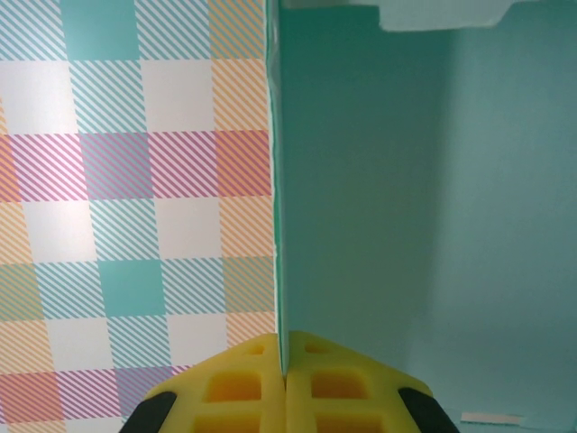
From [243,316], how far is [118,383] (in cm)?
22.9

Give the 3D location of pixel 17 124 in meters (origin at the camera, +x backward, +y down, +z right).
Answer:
(-0.451, -0.121, -0.343)

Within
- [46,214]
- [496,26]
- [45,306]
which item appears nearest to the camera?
[496,26]

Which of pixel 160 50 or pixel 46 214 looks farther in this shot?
pixel 46 214

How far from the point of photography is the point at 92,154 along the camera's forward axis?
464mm

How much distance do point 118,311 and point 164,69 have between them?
34.6 centimetres

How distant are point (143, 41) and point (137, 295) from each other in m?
0.34

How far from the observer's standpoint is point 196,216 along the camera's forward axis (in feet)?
1.61

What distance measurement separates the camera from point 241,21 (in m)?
0.43

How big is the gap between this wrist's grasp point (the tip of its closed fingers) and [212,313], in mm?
458

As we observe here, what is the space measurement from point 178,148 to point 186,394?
0.44 meters

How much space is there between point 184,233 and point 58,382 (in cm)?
31.9

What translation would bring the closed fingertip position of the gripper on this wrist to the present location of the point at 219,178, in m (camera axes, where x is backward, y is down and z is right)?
(-0.386, -0.088, -0.087)

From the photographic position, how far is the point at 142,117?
1.496 feet

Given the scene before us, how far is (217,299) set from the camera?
1.705ft

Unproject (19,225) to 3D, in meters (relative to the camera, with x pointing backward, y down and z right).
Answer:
(-0.482, 0.010, -0.363)

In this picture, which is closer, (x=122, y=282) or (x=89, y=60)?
(x=89, y=60)

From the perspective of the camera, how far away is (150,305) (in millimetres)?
518

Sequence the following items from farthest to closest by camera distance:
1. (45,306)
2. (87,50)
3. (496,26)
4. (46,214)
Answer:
1. (45,306)
2. (46,214)
3. (87,50)
4. (496,26)

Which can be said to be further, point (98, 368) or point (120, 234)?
point (98, 368)

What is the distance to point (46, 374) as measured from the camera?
1.765ft

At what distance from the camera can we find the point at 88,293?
0.51m

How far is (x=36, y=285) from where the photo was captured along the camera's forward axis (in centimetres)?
50.3

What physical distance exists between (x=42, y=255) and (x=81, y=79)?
0.25m

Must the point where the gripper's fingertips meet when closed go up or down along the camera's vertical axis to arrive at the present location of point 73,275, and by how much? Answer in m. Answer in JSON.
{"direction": "down", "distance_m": 0.048}

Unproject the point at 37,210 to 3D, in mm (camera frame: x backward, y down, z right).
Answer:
(-478, -10, -336)

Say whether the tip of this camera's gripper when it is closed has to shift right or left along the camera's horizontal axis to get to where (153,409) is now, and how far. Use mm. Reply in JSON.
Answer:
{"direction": "left", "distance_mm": 22}
